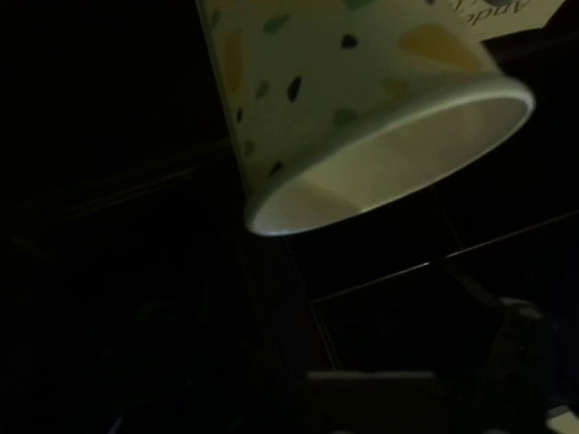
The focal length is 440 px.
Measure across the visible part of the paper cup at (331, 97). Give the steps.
True span ≈ 6.8 cm
Endpoints: (228, 120), (494, 62)
Span in pixels = √((494 − 228)² + (120 − 62)²) = 272 px
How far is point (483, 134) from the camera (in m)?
0.13
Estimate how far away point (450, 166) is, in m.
0.15
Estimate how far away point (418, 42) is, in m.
0.10
